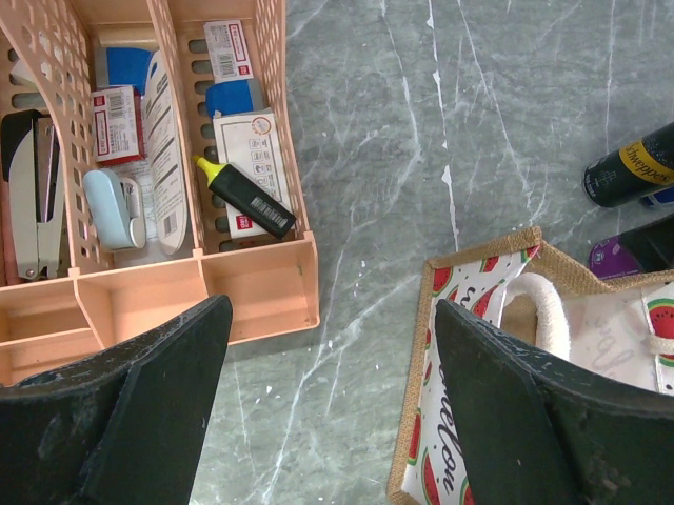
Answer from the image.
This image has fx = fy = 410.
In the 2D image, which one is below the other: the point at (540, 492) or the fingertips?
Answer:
The point at (540, 492)
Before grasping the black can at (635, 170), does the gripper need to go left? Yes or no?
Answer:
No
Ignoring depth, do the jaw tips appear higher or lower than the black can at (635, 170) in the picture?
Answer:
Lower
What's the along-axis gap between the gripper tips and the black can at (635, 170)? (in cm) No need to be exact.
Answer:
24 cm
